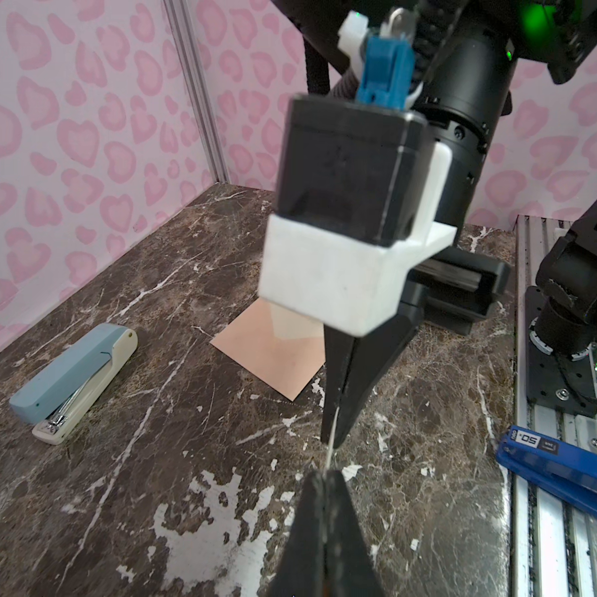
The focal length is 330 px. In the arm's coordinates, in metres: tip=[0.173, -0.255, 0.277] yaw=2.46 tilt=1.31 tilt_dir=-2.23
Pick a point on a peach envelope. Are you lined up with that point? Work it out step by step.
Peach envelope: pixel (271, 356)
Spot straight below the gripper: below the image
Gap right in the image ~ -0.084 m
Gap up in the image ~ 0.262 m
Image right, in the arm's axes = (cos(yaw), sin(yaw)) = (cos(2.46), sin(2.46)) = (-0.777, 0.630)
Image up, in the arm's axes = (-sin(yaw), cos(yaw)) = (-0.630, -0.777)
Move = gap right * image right + gap up * image up = -0.084 * (-0.777, 0.630) + 0.262 * (-0.630, -0.777) = (-0.100, -0.256) m
New position = tip + move = (0.173, -0.255) + (-0.100, -0.256) = (0.073, -0.511) m
Distance to move = sqrt((-0.100)**2 + (-0.256)**2) = 0.275 m
Lined up (within 0.02 m)? 0.275 >= 0.02, so no
